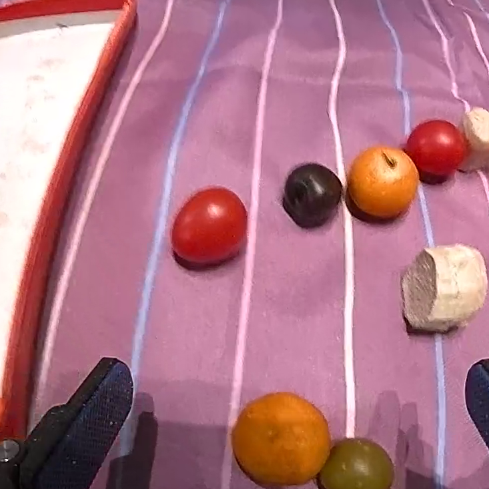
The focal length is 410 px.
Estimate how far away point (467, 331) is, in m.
0.175
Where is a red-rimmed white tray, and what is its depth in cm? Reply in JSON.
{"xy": [25, 100], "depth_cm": 21.3}
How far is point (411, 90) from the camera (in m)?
0.248
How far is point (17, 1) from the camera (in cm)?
24.6
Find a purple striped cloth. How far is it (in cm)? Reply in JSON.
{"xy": [295, 33], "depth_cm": 25.6}
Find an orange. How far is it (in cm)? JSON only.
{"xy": [281, 437], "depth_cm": 12.1}
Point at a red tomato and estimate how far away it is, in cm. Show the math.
Location: (210, 223)
Edge pixels: (209, 188), (209, 264)
Apparent size = 264 - 188 = 76 px
Actual size: about 3.1 cm
Distance = focal length * actual size / apparent size = 410 * 3.1 / 76 = 16.7 cm
